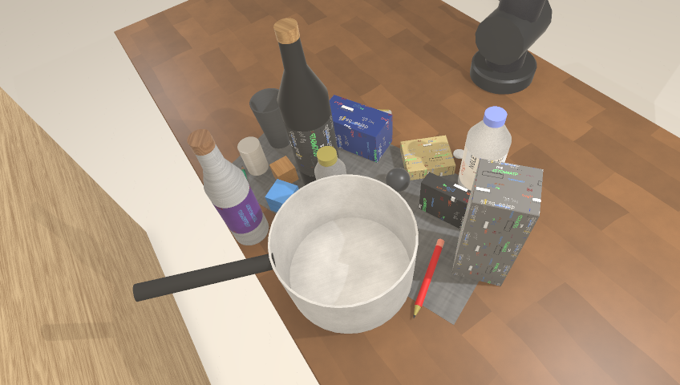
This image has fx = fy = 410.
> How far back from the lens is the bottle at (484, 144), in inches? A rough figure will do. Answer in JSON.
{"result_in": 23}
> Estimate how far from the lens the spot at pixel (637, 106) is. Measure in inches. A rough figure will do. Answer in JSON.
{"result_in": 70}
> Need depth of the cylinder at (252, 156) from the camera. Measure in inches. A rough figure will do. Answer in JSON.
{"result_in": 28}
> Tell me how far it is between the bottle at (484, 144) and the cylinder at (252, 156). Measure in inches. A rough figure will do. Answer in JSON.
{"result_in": 15}
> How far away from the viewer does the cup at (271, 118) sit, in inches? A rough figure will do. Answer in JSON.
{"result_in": 28}
